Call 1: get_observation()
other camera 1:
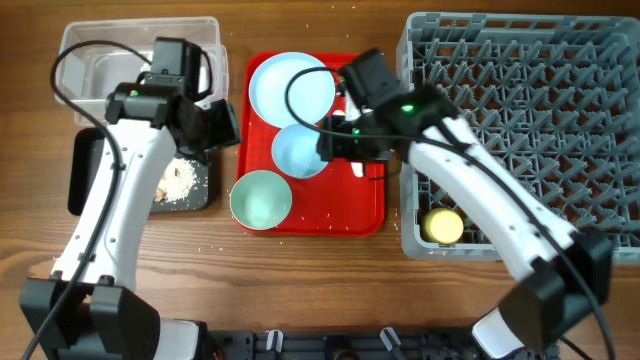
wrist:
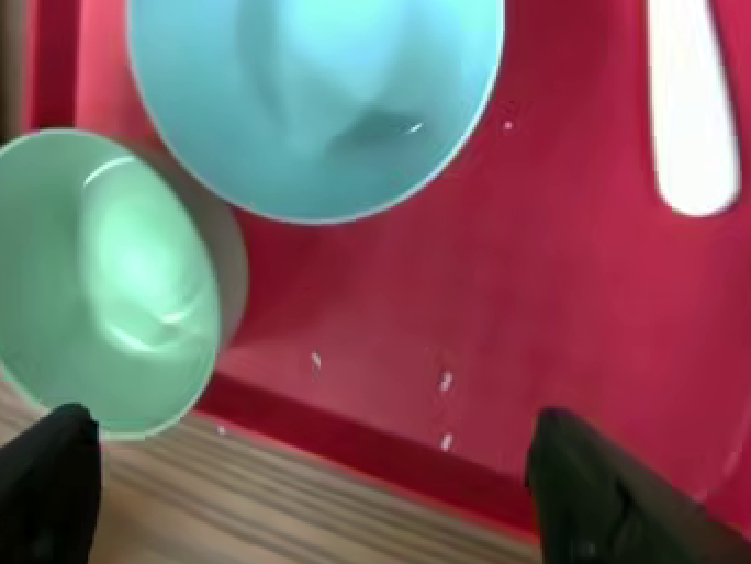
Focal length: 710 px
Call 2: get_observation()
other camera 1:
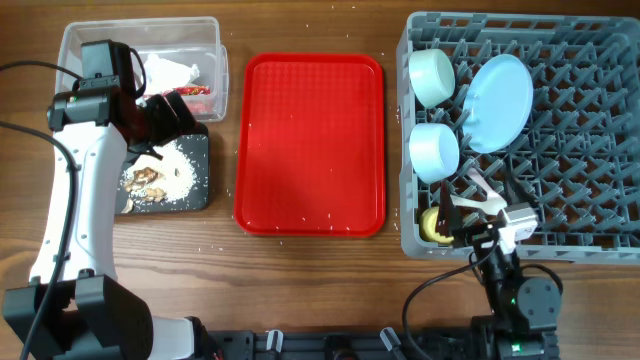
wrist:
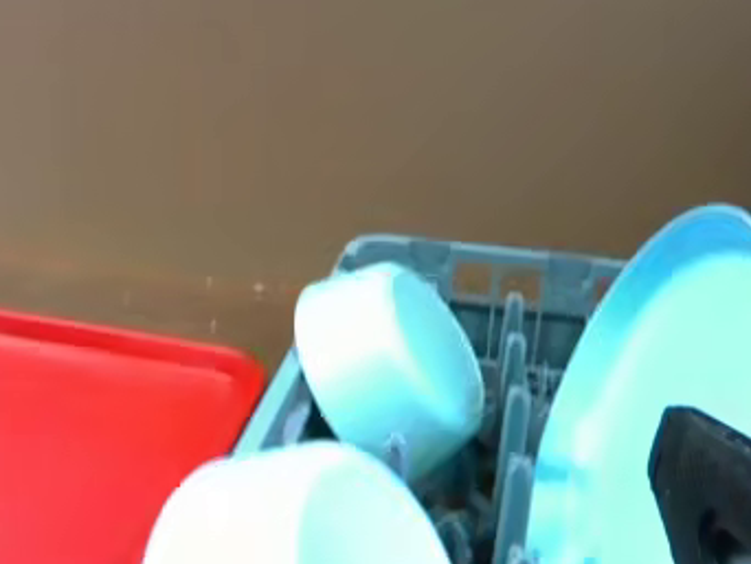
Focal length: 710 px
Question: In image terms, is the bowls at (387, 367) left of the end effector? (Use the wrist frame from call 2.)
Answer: No.

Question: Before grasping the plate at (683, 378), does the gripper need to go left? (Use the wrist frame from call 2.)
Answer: No.

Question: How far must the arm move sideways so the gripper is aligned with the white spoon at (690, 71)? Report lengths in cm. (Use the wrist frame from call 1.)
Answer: Right 11.0 cm.

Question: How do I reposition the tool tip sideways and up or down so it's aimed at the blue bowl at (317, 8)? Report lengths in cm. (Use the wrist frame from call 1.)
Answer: Right 0.0 cm, up 2.2 cm.

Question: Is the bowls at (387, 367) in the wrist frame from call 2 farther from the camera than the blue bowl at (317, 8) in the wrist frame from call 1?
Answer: Yes.

